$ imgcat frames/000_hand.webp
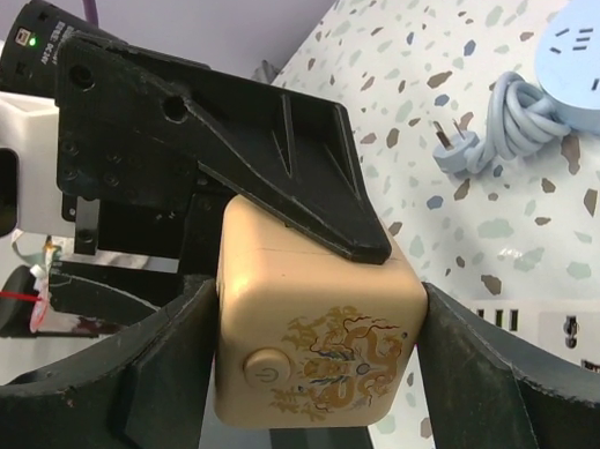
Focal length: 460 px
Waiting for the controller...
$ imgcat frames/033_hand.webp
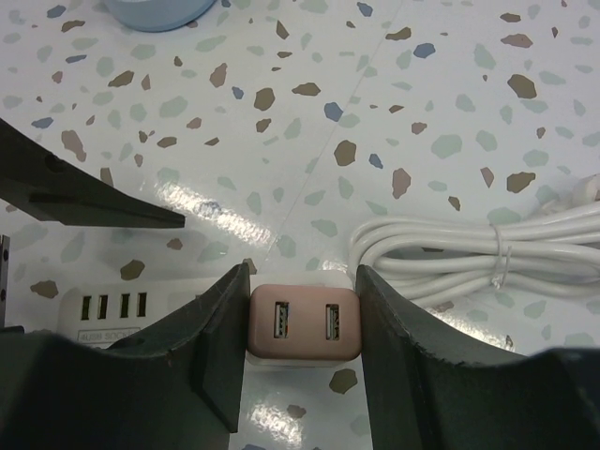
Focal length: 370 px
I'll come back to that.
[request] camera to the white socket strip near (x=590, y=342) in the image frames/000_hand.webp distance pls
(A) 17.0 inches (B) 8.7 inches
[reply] B
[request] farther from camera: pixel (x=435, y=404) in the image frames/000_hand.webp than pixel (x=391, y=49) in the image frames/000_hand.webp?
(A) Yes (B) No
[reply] B
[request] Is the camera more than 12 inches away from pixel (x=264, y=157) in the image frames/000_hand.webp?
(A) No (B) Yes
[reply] A
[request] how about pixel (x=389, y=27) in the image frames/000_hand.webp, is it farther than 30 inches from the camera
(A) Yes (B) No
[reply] B
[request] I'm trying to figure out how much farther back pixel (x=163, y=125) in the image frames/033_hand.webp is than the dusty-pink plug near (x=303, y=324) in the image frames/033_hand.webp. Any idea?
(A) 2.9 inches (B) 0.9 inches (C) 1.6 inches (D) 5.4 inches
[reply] D
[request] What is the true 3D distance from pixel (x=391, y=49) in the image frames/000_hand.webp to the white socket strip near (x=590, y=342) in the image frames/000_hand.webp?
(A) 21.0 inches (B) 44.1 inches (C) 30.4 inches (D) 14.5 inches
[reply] D
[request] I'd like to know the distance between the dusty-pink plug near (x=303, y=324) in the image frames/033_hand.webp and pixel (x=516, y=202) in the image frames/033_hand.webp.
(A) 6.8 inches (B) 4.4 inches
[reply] A
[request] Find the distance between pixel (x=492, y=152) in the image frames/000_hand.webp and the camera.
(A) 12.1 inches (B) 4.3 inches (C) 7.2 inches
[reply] A
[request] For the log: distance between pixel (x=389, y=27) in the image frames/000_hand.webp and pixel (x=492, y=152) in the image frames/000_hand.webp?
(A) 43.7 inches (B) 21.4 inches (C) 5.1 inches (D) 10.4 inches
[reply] D
